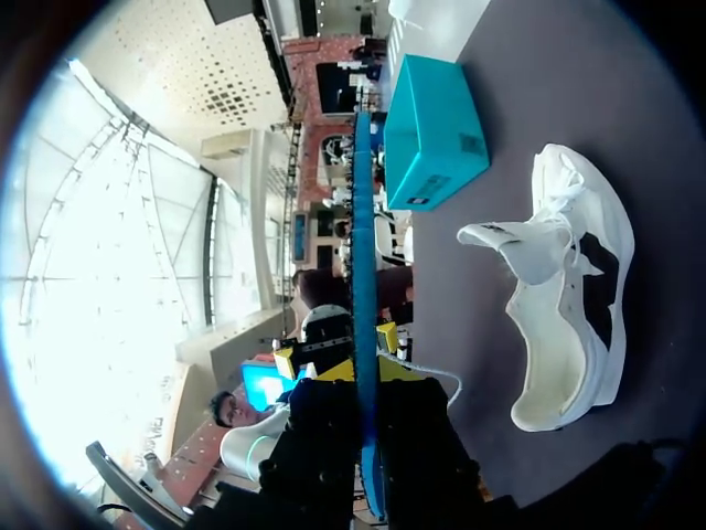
Input: Is the surface at (199, 124) more than 300 centimetres from where the picture was taken? True or false?
Output: True.
Input: Is the surface at (539, 328) more than 40 centimetres from where the picture was taken? True or false?
Output: False.
Input: Is the surface at (407, 234) more than 300 centimetres from where the picture was taken? True or false?
Output: False.
Input: Is the surface at (459, 97) more than 75 centimetres from where the picture was taken? True or false?
Output: False.
Input: Is the surface at (214, 343) more than 1000 centimetres from where the picture was taken? True or false?
Output: False.
